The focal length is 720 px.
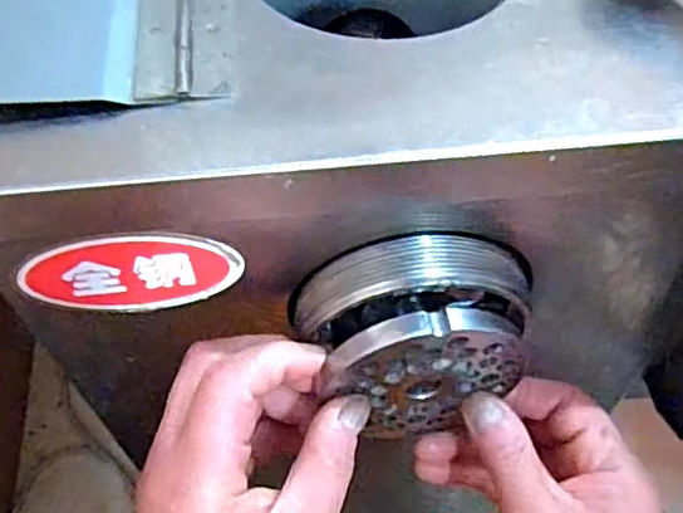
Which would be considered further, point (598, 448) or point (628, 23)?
point (598, 448)

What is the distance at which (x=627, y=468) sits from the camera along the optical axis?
10.84 inches

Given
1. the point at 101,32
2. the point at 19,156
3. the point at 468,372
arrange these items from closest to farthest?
the point at 19,156, the point at 101,32, the point at 468,372

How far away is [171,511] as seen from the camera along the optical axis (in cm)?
22.8

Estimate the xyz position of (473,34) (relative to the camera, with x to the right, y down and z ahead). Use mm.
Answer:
(45, -76, 245)

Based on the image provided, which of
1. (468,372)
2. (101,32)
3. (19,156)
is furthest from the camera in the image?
(468,372)

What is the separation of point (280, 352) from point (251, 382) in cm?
1.6

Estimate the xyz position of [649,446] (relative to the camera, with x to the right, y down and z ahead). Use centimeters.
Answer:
(23.6, 14.6, 54.9)

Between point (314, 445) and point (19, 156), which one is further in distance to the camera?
point (314, 445)

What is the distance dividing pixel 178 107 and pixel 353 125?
5.5 cm

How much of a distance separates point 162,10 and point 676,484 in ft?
1.68

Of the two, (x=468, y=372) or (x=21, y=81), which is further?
(x=468, y=372)

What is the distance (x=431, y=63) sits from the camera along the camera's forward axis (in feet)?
0.78

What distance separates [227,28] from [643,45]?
141mm

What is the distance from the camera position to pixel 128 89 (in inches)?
8.85

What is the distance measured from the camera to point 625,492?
0.27 m

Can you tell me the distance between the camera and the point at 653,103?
0.23 metres

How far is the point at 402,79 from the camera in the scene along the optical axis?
0.23m

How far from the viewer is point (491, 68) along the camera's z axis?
9.29 inches

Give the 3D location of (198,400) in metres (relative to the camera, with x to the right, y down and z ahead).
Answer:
(-0.047, 0.047, 0.236)

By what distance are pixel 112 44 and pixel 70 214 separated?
5.9 centimetres

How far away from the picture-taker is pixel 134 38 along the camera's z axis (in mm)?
238

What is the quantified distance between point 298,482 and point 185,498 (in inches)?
1.59
